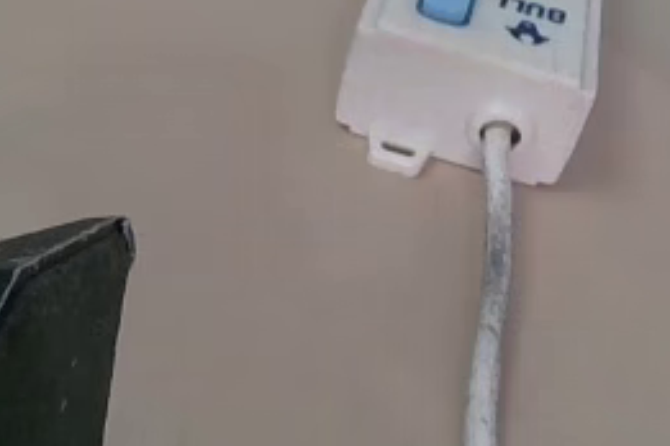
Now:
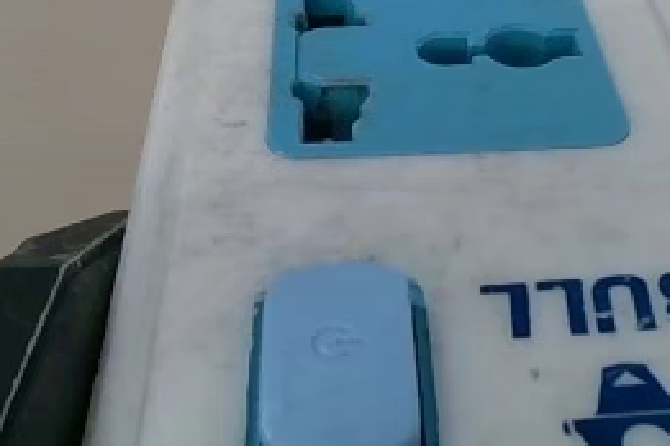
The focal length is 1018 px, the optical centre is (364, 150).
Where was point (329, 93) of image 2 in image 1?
moved
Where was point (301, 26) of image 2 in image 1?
moved
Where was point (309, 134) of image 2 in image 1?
moved
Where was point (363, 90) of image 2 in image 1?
moved
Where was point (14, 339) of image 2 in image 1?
on the gripper
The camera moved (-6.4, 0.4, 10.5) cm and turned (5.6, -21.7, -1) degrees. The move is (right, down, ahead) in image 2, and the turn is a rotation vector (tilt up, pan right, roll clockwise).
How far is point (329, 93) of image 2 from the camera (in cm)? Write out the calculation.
In image 1: it moved, so can't triangulate
Estimated depth ≈ 9.8 cm
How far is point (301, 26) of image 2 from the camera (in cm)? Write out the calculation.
In image 1: it moved, so can't triangulate
Estimated depth ≈ 10.9 cm
